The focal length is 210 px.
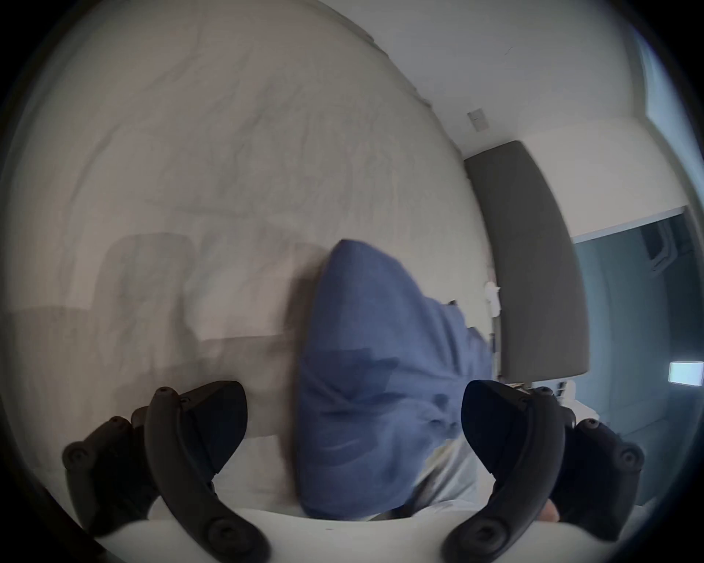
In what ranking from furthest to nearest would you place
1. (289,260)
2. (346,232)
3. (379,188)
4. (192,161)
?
1. (379,188)
2. (346,232)
3. (289,260)
4. (192,161)

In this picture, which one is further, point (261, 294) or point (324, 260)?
point (324, 260)

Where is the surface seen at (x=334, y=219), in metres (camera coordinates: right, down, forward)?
(-0.013, -0.047, 0.152)

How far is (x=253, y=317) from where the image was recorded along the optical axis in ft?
0.30

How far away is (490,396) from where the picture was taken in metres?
0.06

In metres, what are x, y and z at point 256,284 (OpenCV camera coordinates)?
(-0.048, 0.001, 0.097)

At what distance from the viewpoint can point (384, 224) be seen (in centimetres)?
21.0

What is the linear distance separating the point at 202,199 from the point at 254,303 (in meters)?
0.06

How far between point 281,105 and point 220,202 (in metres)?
0.11

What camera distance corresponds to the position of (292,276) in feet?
0.38

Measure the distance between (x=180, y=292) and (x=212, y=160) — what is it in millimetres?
68

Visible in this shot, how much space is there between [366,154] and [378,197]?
57 mm

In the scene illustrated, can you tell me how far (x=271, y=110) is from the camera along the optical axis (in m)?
0.11

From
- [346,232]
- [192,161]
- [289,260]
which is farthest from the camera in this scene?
[346,232]

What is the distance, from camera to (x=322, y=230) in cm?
14.0

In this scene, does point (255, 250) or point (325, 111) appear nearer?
point (255, 250)

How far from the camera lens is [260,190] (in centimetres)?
10.3

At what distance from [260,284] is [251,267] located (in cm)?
1.0

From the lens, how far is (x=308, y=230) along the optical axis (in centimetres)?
12.9

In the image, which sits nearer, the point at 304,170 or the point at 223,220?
the point at 223,220

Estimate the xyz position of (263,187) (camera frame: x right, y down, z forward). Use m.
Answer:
(-0.051, -0.055, 0.105)

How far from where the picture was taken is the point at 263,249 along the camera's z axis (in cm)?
10.2

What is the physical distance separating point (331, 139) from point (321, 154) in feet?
0.10
